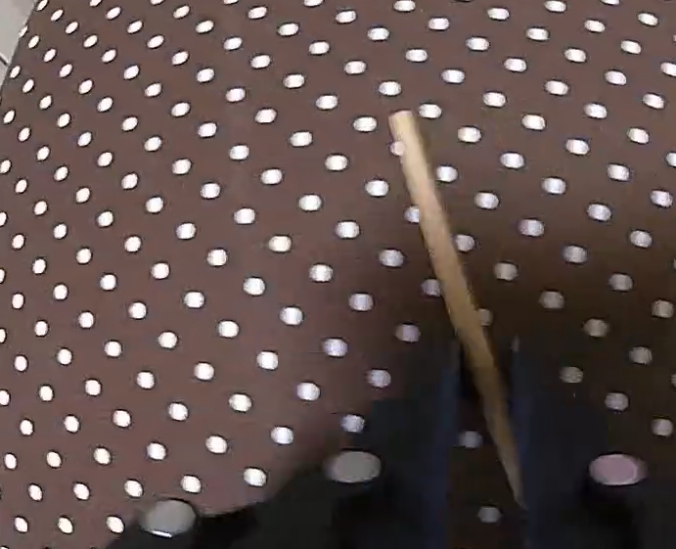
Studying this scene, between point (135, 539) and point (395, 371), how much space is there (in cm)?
7.2

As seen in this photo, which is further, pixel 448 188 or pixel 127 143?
pixel 127 143

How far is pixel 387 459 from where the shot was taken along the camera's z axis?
87 mm

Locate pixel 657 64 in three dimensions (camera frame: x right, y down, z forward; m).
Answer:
(0.082, -0.055, 0.134)

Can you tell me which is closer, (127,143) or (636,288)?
(636,288)

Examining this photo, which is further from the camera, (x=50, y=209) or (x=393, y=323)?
(x=50, y=209)

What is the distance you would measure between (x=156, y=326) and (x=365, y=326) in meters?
0.05

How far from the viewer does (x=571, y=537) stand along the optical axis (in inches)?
2.58

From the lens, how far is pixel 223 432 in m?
0.14

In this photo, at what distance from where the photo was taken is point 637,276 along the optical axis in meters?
0.12

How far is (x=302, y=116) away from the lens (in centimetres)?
14.9

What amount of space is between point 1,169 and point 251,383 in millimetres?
108

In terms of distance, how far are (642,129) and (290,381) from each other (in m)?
0.10

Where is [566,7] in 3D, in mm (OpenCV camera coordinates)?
(59, -72, 143)

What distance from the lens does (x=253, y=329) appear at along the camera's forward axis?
0.456 feet

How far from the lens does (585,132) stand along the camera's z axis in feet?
0.44

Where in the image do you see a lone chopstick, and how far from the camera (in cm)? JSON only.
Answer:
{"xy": [441, 237], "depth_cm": 13.5}

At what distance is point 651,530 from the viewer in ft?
0.20
